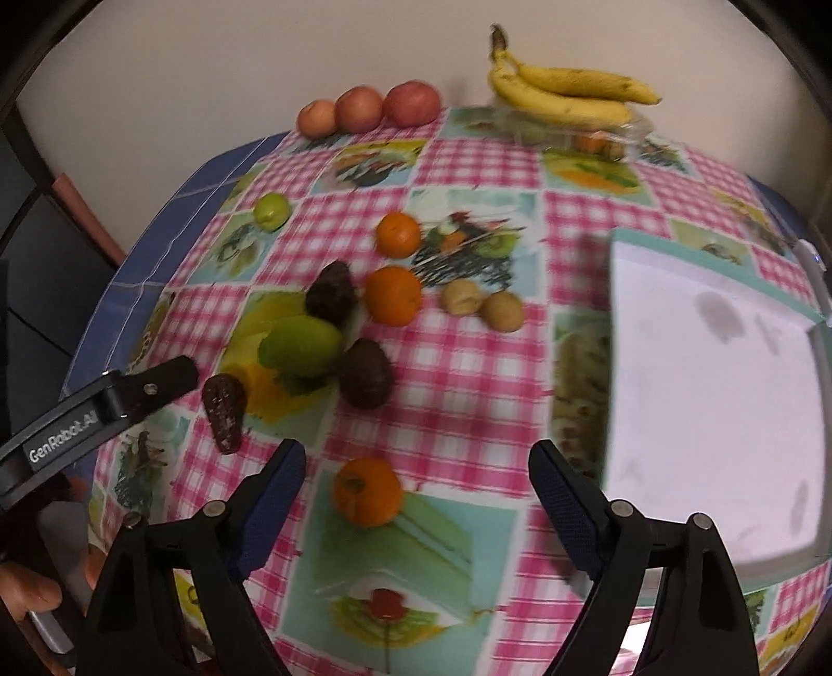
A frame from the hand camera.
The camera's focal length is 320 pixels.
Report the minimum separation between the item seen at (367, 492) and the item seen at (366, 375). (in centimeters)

3.1 centimeters

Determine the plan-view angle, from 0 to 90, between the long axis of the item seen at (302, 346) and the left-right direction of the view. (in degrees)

2°

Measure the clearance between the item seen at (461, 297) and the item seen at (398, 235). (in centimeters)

5.1 centimeters

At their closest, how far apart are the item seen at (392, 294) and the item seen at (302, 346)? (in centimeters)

2.1 centimeters

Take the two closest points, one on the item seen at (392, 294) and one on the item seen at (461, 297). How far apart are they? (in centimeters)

1.3 centimeters

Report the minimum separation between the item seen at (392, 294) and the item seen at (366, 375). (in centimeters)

1.6 centimeters

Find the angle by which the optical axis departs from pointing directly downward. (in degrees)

31°

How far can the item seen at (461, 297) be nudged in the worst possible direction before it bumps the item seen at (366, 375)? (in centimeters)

4.9 centimeters

